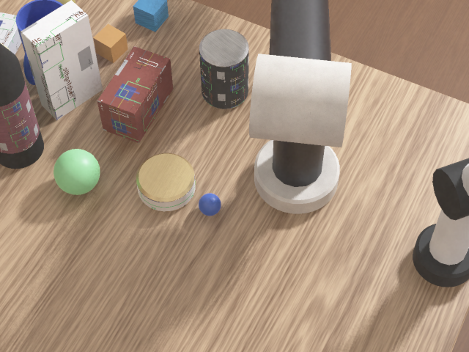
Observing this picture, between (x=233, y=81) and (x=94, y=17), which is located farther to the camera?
(x=94, y=17)

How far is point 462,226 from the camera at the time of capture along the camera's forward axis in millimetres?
1169

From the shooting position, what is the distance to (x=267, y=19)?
2.38 m

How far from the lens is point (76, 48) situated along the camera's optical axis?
4.452 ft

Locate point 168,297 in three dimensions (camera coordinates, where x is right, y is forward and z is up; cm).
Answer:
(-9.1, 126.7, -16.6)

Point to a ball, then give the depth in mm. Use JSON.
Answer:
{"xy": [76, 171], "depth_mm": 1309}

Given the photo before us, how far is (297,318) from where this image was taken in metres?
1.25

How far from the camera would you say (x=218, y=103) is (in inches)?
56.30

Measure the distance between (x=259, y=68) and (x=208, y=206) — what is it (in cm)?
36.2

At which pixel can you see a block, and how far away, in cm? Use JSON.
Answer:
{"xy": [151, 13], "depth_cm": 150.5}

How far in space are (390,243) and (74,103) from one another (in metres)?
0.53

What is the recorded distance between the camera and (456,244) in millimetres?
1206

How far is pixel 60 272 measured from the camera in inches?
50.76

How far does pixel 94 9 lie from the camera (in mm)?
1565

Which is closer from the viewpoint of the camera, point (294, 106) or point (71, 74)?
point (294, 106)

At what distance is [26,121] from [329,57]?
1.579ft

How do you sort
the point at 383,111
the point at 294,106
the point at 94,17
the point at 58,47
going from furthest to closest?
1. the point at 94,17
2. the point at 383,111
3. the point at 58,47
4. the point at 294,106

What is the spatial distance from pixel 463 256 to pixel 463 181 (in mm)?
184

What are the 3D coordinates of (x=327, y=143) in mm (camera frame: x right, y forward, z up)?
(102, 1014, 36)
